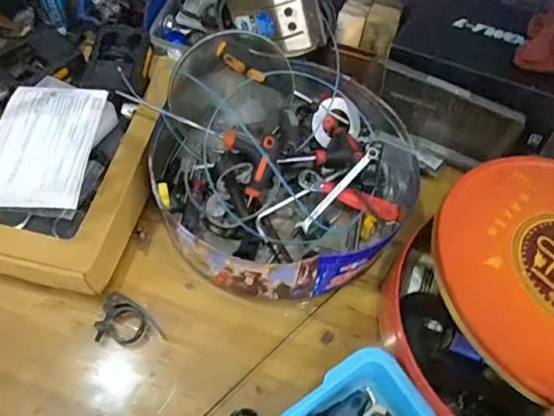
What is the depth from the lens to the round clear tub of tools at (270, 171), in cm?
57.6
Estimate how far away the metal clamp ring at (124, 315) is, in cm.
50.2
